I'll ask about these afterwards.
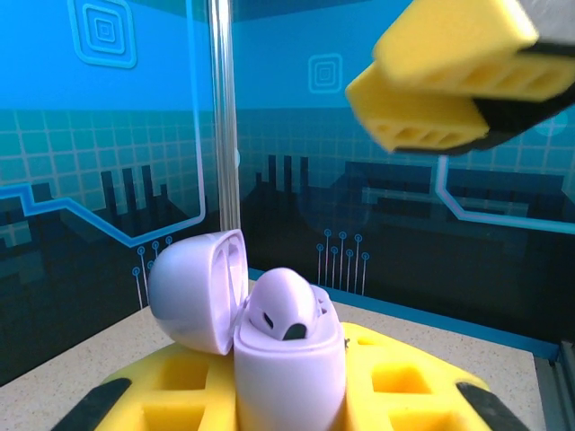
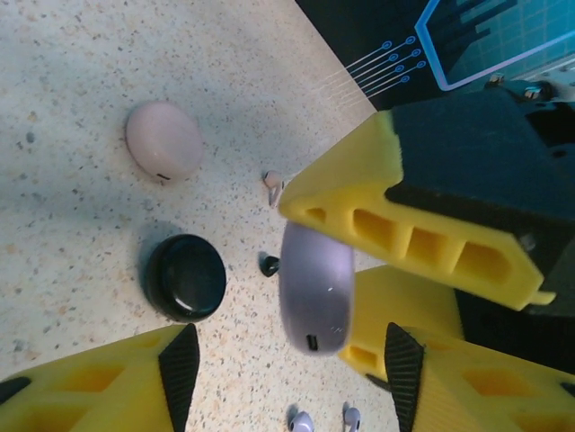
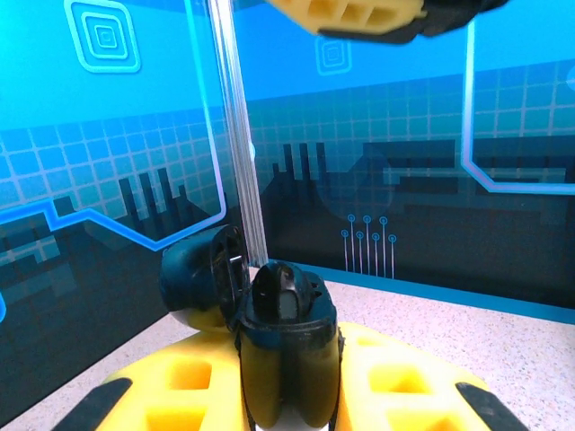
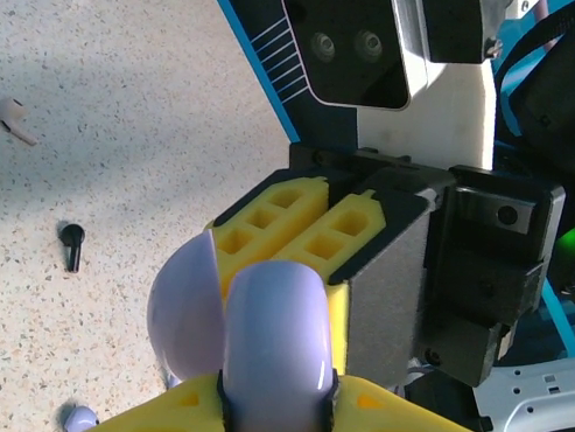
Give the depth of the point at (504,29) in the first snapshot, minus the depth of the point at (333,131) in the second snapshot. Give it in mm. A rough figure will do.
-420 mm.
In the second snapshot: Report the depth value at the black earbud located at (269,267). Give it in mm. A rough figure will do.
267 mm.
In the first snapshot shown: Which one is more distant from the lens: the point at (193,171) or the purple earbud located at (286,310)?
The point at (193,171).
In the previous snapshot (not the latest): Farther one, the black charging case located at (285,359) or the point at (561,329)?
The point at (561,329).
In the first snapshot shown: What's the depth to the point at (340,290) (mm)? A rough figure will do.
824 mm.
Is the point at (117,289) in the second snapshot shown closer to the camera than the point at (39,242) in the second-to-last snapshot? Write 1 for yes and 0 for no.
1
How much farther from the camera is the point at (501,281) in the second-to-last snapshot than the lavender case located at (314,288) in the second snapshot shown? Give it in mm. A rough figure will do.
564 mm.
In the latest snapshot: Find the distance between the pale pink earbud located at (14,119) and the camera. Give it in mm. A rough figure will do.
291 mm.
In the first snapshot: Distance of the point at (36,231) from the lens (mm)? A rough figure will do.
545 mm.
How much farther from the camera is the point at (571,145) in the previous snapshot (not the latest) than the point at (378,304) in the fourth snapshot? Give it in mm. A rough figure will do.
415 mm.
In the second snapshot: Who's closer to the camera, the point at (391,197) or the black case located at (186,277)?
The point at (391,197).
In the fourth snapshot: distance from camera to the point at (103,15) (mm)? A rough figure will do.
432 mm.
